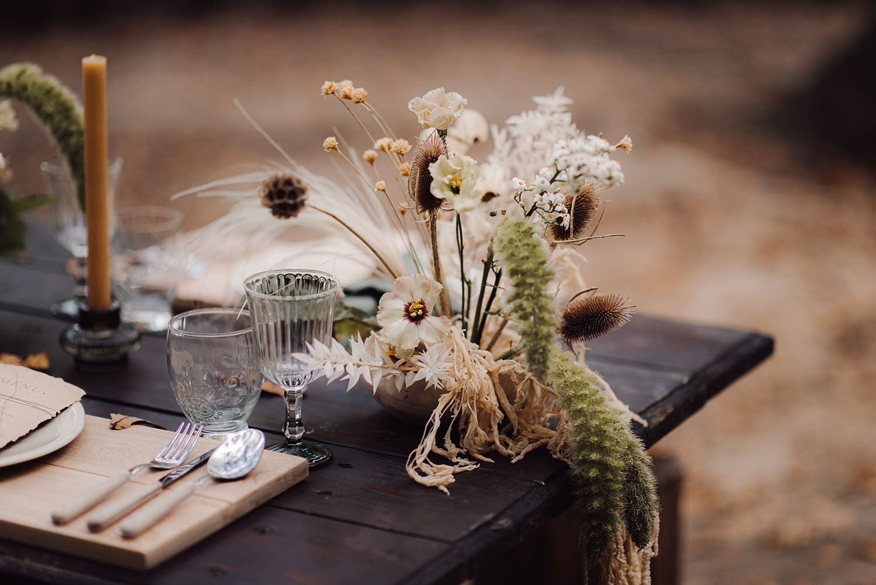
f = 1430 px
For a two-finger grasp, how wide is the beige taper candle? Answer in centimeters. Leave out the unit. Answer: 2.0
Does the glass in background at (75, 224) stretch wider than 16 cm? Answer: no
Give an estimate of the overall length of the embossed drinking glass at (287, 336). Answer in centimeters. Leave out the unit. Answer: 15.2
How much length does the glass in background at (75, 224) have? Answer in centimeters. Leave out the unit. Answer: 17.0
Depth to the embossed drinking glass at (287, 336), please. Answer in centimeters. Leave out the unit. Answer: 116.4
